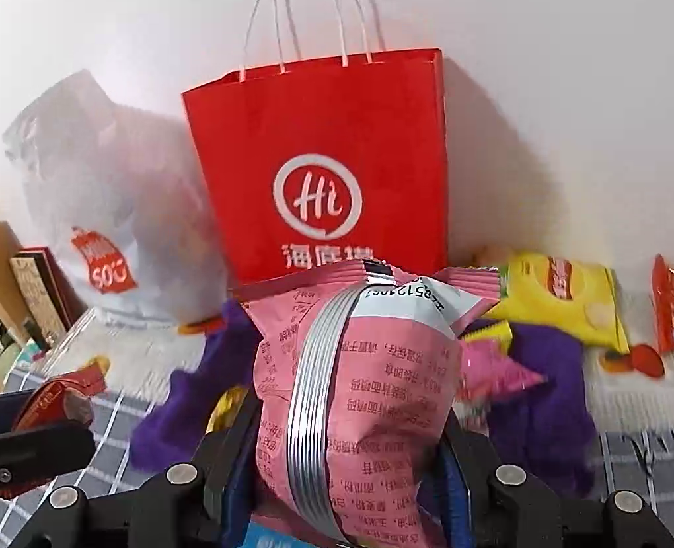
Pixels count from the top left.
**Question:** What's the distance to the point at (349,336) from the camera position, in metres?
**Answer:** 0.084 m

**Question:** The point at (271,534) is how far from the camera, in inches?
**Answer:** 8.2 in

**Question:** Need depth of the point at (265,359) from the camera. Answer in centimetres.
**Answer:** 10.2 cm

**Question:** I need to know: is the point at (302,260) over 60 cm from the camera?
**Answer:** nope

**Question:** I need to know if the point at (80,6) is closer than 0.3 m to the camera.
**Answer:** nope

